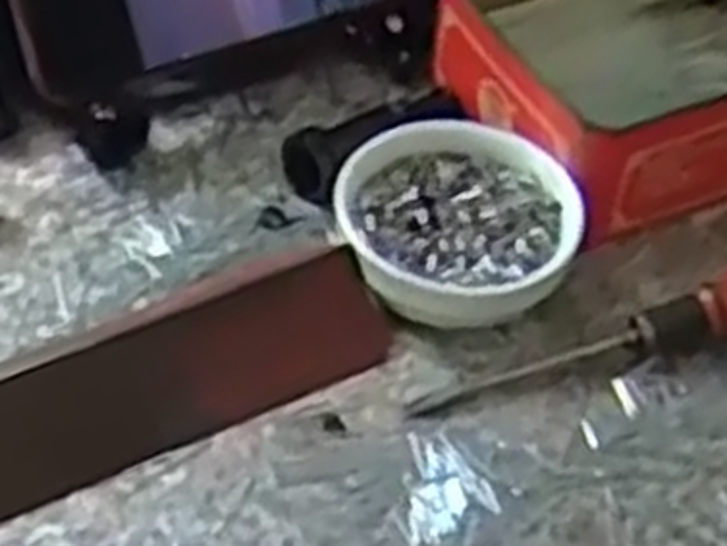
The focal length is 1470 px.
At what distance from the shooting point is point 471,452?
414 millimetres

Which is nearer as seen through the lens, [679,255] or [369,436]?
[369,436]

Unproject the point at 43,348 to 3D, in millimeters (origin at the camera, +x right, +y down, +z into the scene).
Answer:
(-94, 22, 431)

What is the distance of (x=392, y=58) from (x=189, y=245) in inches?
4.57

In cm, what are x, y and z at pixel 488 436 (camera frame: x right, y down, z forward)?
(3.5, 4.6, 41.9)

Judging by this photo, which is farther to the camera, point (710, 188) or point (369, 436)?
point (710, 188)

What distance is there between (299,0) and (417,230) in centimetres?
9.8

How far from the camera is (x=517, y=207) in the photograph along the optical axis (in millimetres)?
454

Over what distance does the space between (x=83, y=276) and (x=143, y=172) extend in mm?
50

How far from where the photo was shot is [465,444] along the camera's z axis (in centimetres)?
41.6

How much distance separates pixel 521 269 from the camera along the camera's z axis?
0.44 m

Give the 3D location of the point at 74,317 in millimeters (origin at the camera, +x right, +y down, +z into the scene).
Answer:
(-87, 13, 439)

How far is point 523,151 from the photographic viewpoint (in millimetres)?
463

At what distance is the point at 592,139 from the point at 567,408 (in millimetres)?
82

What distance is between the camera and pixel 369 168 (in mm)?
456

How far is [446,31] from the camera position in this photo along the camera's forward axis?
50.2 centimetres

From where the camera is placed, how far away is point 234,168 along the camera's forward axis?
490 mm

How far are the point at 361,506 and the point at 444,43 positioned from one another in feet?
0.59

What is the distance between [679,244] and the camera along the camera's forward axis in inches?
19.09

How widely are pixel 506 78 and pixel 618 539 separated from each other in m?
0.16
